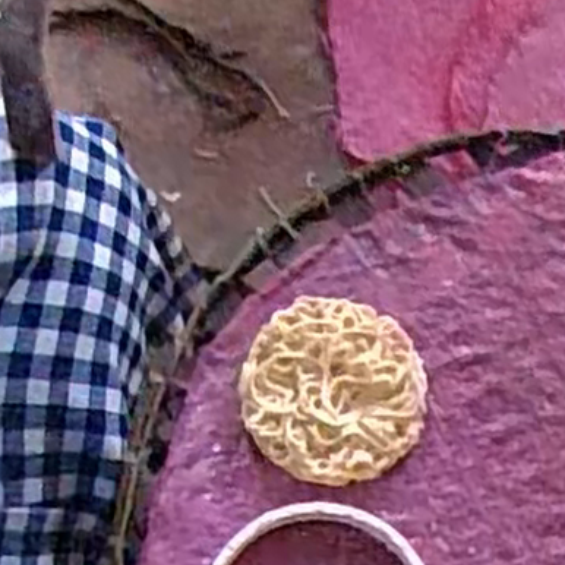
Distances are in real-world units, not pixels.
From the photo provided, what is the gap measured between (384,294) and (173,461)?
11.7 cm

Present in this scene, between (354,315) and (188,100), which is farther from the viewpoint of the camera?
(188,100)

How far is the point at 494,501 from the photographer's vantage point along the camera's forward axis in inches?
17.86

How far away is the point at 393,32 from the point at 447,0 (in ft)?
0.15

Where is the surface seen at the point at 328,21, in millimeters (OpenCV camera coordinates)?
(34, -194, 820)

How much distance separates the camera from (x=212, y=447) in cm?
45.7

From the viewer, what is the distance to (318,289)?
490mm

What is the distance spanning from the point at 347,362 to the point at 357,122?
37.0 cm

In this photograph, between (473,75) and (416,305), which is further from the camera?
(473,75)

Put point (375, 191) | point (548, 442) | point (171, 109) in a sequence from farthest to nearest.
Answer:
1. point (171, 109)
2. point (375, 191)
3. point (548, 442)

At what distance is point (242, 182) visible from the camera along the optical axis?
2.535 ft

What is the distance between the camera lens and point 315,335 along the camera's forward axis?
0.47 metres

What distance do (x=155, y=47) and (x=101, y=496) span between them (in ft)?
1.36

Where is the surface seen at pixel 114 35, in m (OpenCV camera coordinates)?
(-0.127, -0.187, 0.833)

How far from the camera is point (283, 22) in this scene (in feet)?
2.73

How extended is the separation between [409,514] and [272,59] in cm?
45.8

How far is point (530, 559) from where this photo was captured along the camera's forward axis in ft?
1.46

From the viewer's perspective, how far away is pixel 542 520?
0.45 metres

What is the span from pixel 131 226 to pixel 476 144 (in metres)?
0.18

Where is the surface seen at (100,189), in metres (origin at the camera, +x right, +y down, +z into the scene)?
(-0.090, -0.046, 0.545)

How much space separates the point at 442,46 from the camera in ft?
2.67

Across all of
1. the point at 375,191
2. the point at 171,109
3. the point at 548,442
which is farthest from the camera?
the point at 171,109

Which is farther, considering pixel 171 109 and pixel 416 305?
pixel 171 109
